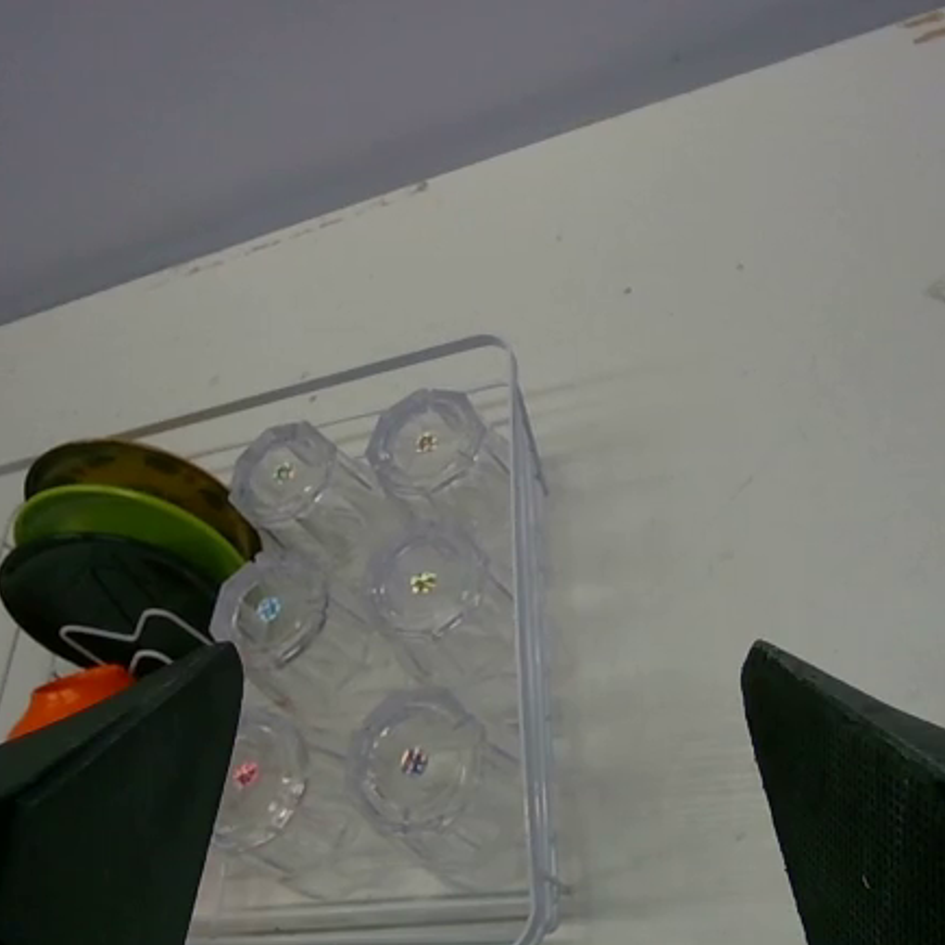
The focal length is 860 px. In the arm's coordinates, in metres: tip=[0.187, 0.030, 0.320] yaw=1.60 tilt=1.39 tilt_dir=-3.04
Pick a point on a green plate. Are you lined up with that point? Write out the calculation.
Green plate: pixel (72, 509)
Spot straight below the gripper: (729, 866)
Error right in the picture ≈ -0.316 m
Error up in the picture ≈ 0.182 m
Picture right, in the arm's axes = (cos(yaw), sin(yaw)) = (cos(1.60), sin(1.60)) = (-0.029, 1.000)
Picture up, in the arm's axes = (-sin(yaw), cos(yaw)) = (-1.000, -0.029)
Move = error right · picture right + error up · picture up = -0.316 · (-0.029, 1.000) + 0.182 · (-1.000, -0.029) = (-0.173, -0.321) m
Target = tip + move = (0.187, 0.030) + (-0.173, -0.321) = (0.014, -0.291) m
Distance to move = √((-0.173)² + (-0.321)²) = 0.365 m
Lined up (within 0.02 m)? 0.365 ≥ 0.02, so no
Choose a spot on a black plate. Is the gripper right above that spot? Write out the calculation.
Black plate: pixel (64, 581)
Spot straight below the gripper: (729, 866)
Error right in the picture ≈ -0.338 m
Error up in the picture ≈ 0.153 m
Picture right, in the arm's axes = (cos(yaw), sin(yaw)) = (cos(1.60), sin(1.60)) = (-0.029, 1.000)
Picture up, in the arm's axes = (-sin(yaw), cos(yaw)) = (-1.000, -0.029)
Move = error right · picture right + error up · picture up = -0.338 · (-0.029, 1.000) + 0.153 · (-1.000, -0.029) = (-0.143, -0.342) m
Target = tip + move = (0.187, 0.030) + (-0.143, -0.342) = (0.044, -0.312) m
Distance to move = √((-0.143)² + (-0.342)²) = 0.371 m
Lined up (within 0.02 m)? 0.371 ≥ 0.02, so no
